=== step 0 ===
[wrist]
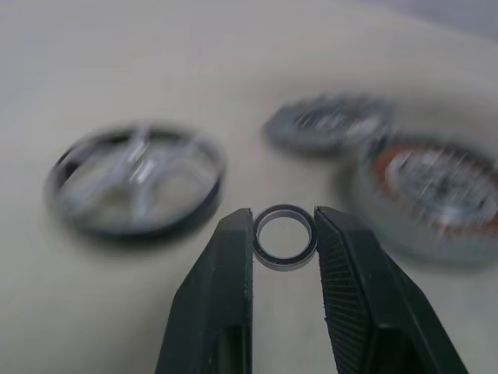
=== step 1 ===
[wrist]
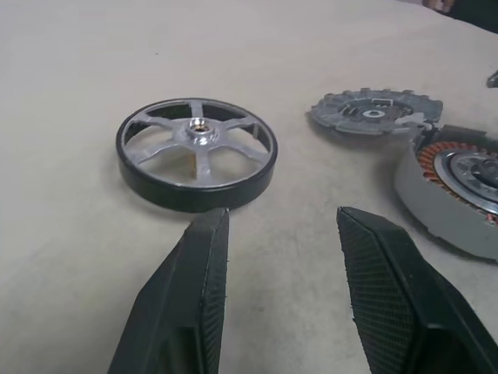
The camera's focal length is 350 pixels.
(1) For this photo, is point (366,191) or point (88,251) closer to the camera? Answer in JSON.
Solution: {"answer": "point (88,251)"}
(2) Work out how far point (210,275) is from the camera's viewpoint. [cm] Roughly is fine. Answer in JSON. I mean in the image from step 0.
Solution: {"answer_cm": 7}
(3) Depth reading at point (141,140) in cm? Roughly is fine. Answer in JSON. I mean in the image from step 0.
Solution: {"answer_cm": 19}
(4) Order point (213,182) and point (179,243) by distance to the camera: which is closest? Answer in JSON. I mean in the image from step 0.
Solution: {"answer": "point (179,243)"}
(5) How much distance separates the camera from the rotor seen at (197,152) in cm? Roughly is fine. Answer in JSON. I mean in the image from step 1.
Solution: {"answer_cm": 17}
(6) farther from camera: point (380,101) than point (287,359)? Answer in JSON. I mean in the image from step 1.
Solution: {"answer": true}
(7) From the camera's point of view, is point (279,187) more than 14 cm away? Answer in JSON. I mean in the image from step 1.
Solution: {"answer": true}
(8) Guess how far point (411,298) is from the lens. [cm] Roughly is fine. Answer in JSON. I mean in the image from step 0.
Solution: {"answer_cm": 6}
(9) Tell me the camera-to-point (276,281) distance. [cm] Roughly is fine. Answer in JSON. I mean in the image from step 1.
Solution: {"answer_cm": 15}
